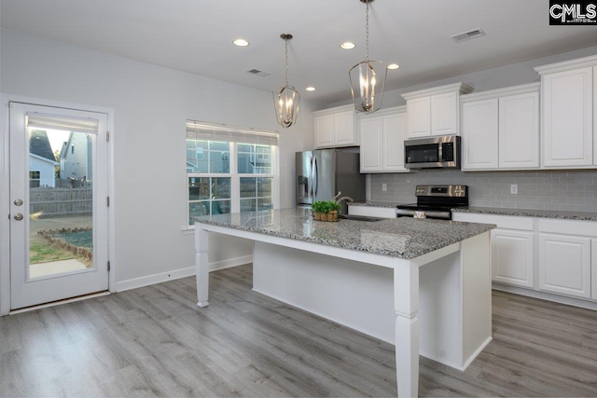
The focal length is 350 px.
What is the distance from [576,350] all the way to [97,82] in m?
4.76

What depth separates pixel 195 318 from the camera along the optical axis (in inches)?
118

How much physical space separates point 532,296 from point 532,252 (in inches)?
19.0

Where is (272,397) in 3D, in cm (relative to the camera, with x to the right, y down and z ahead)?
(-14, 109, 190)

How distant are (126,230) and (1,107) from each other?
61.6 inches

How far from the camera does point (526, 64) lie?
154 inches

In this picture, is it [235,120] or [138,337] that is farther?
[235,120]

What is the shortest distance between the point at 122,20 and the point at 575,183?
465 centimetres

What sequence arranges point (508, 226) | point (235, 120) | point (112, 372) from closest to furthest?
point (112, 372) → point (508, 226) → point (235, 120)

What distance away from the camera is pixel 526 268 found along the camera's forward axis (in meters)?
3.49

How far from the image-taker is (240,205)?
499 cm

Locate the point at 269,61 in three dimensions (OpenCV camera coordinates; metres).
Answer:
(-0.33, -1.55, 3.87)

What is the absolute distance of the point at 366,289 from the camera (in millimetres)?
2613

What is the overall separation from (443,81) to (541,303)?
9.55ft

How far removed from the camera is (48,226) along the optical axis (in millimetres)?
3387

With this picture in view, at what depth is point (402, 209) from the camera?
4387 mm

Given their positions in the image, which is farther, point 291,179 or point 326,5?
point 291,179

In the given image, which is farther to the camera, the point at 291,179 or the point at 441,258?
the point at 291,179

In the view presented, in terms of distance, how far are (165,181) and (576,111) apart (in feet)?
14.3

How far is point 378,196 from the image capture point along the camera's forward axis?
5391 mm

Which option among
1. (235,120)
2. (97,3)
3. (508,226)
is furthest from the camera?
(235,120)

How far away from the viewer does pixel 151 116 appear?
13.1 ft

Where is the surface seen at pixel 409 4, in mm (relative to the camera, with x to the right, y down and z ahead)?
(845, -1491, 2643)
